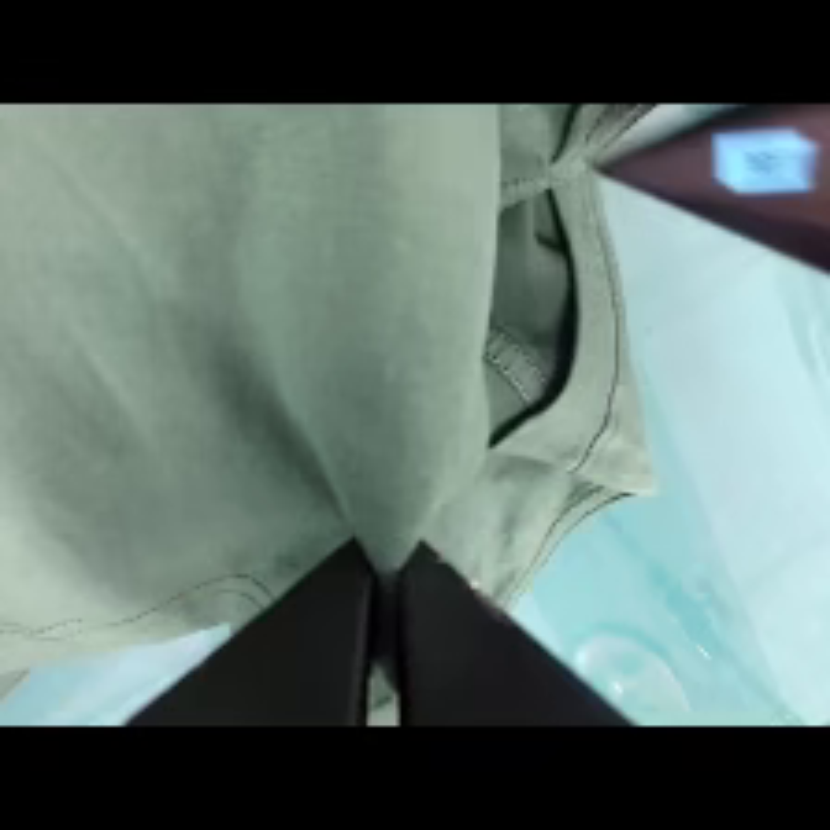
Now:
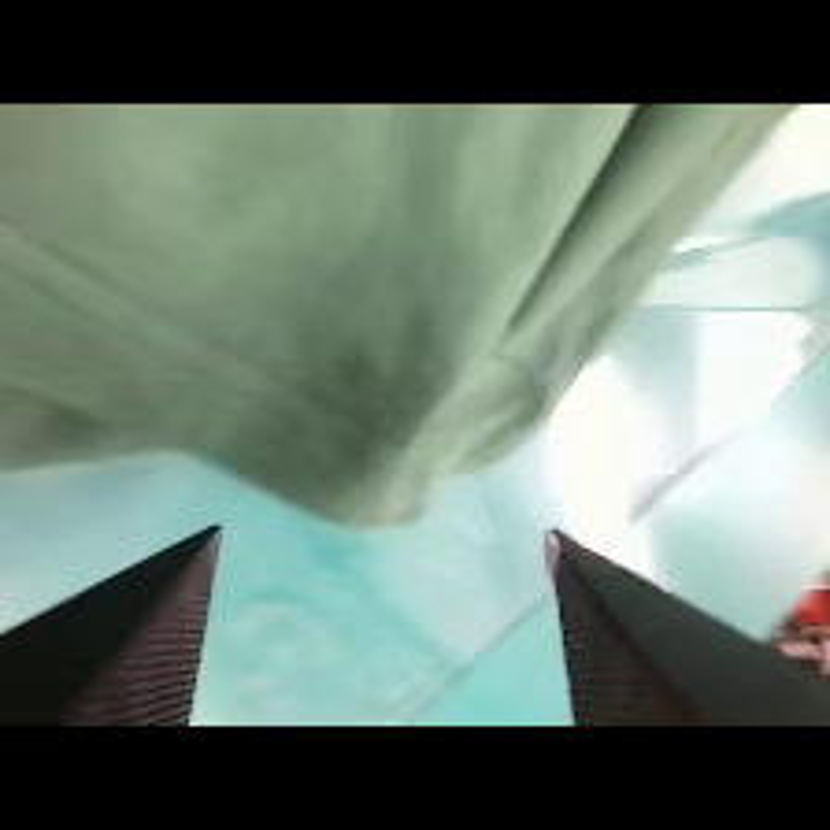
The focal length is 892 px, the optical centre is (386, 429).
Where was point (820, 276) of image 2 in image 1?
out of view
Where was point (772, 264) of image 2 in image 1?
out of view
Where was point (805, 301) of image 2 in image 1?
out of view
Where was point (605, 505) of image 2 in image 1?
out of view
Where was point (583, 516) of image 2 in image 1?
out of view
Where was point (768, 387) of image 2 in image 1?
out of view
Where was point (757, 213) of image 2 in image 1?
out of view
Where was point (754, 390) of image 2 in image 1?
out of view
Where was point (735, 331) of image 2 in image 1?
out of view
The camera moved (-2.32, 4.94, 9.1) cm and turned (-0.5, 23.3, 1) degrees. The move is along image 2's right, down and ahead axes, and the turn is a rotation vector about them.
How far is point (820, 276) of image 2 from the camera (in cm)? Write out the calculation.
In image 1: out of view, so can't triangulate
Estimated depth: about 44.2 cm
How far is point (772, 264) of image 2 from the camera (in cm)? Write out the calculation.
In image 1: out of view, so can't triangulate
Estimated depth: about 41.6 cm
